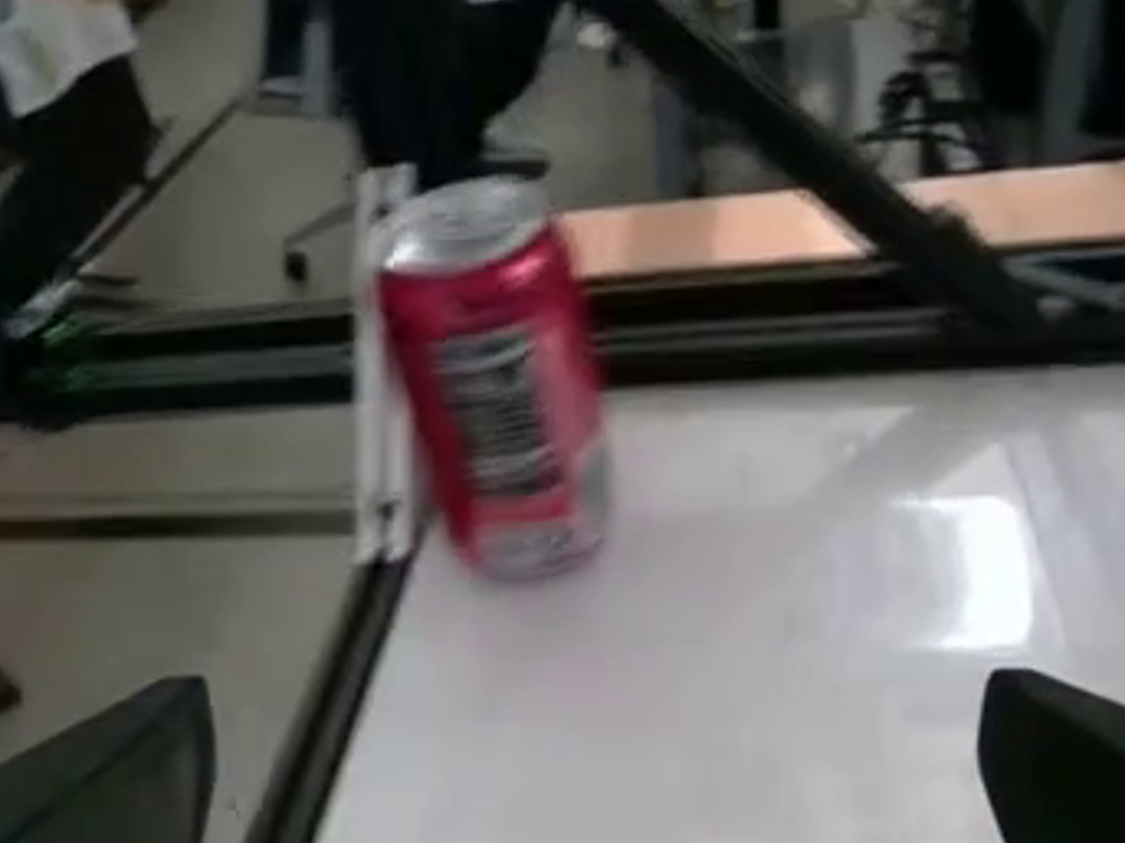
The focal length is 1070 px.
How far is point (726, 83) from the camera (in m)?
0.378
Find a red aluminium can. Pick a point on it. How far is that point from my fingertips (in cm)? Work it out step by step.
Where the fingertips would meet: at (603, 741), depth ≈ 10.9 cm
Red aluminium can: at (480, 287), depth ≈ 31.4 cm
Forward = object depth − fingertip depth = 31.4 − 10.9 = 20.5 cm
Right of the fingertips ≈ -1.6 cm
Down from the fingertips ≈ -9.9 cm
Straight-line distance = √(forward² + right² + down²) = √(20.5² + (-1.6)² + (-9.9)²) = 22.8 cm
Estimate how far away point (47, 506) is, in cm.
206.5
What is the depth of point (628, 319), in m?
0.509
